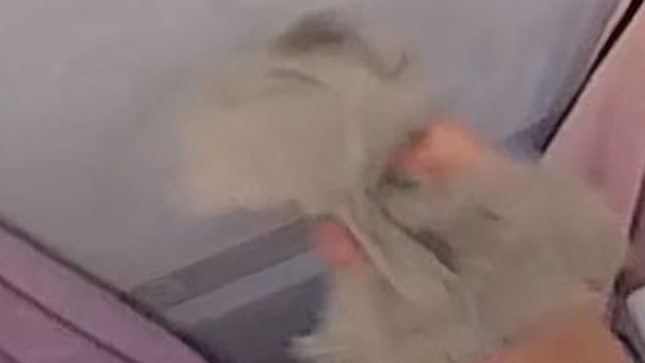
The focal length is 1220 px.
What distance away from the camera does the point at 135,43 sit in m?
0.444

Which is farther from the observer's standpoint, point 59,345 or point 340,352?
point 59,345

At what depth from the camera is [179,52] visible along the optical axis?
45.4cm

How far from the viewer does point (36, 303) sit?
0.547 m

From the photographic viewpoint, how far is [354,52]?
0.464m

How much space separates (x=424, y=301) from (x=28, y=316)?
0.187 meters

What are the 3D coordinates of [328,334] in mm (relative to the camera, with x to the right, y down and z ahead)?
(3, 59, 469)

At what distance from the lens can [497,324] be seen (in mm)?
436

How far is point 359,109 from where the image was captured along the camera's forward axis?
465mm

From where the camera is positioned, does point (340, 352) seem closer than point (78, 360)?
Yes

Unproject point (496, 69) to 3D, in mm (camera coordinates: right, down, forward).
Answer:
(86, -56, 599)

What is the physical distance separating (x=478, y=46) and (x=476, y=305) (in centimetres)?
18.9

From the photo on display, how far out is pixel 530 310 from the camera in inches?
17.01

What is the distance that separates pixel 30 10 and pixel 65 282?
18.0cm

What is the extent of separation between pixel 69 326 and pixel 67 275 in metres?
0.023

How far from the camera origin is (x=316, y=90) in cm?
46.1

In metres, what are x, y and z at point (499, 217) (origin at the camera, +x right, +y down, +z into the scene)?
(0.061, 0.012, 0.420)

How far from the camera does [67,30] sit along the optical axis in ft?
1.426

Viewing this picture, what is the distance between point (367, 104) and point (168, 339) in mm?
246
